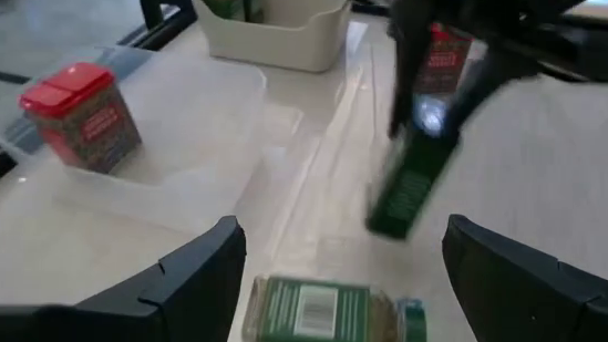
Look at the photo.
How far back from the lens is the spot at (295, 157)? 36.3cm
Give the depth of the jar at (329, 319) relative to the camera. 20.9cm
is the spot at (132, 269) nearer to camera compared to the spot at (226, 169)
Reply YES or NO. YES
